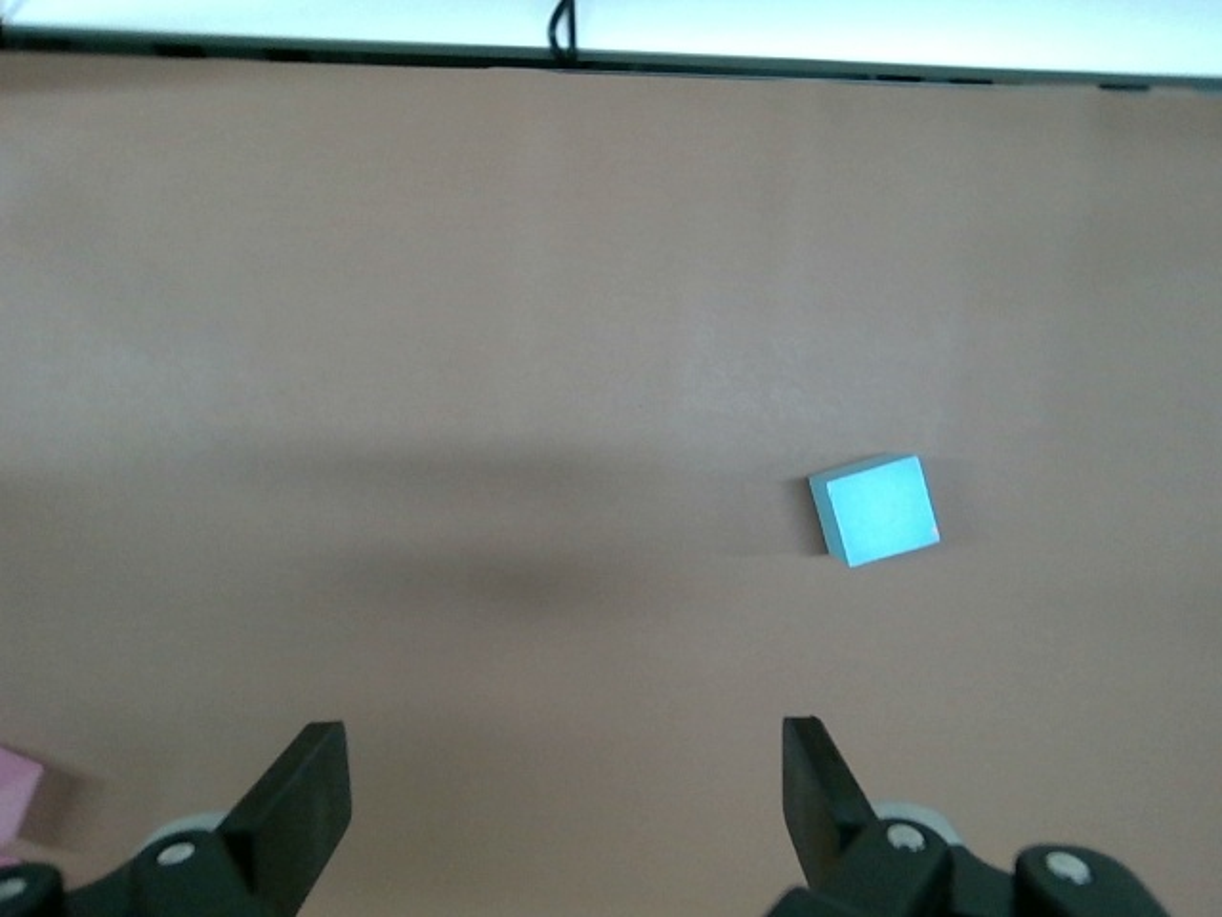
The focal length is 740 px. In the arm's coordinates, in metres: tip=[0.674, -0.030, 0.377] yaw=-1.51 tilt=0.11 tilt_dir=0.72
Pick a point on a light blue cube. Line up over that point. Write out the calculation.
Light blue cube: at (875, 511)
Spot straight below the gripper: (630, 526)
Error right in the picture ≈ 0.161 m
Error up in the picture ≈ 0.014 m
Picture right, in the arm's axes = (cos(yaw), sin(yaw)) = (cos(-1.51), sin(-1.51)) = (0.061, -0.998)
Picture up, in the arm's axes = (-sin(yaw), cos(yaw)) = (0.998, 0.061)
Move = error right * picture right + error up * picture up = 0.161 * (0.061, -0.998) + 0.014 * (0.998, 0.061) = (0.024, -0.160) m
New position = tip + move = (0.674, -0.030) + (0.024, -0.160) = (0.698, -0.190) m
Distance to move = sqrt(0.024^2 + (-0.160)^2) = 0.162 m
Lined up before the move (within 0.02 m)? 0.162 >= 0.02, so no
